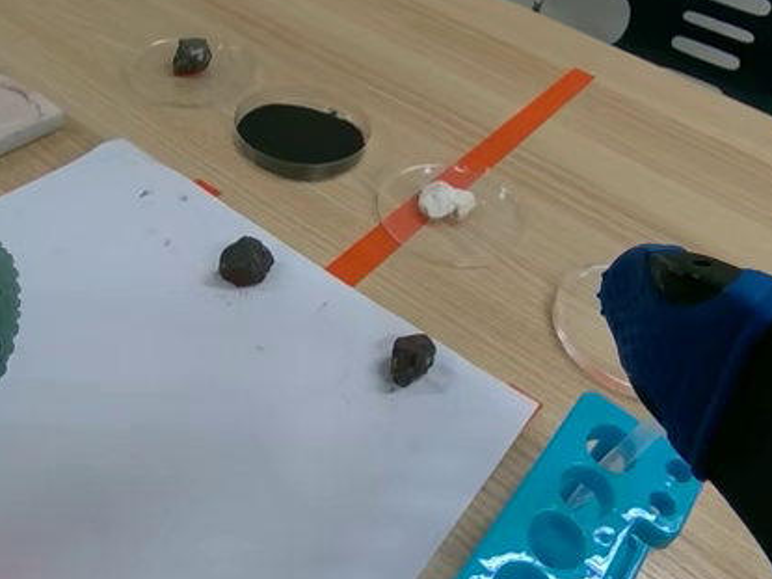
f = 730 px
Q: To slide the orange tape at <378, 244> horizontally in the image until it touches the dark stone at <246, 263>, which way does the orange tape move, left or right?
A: left
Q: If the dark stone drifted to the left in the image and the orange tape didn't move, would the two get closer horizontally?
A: no
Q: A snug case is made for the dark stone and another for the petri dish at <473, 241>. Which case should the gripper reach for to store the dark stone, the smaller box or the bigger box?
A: the smaller box
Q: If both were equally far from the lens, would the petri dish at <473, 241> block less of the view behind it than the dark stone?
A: no
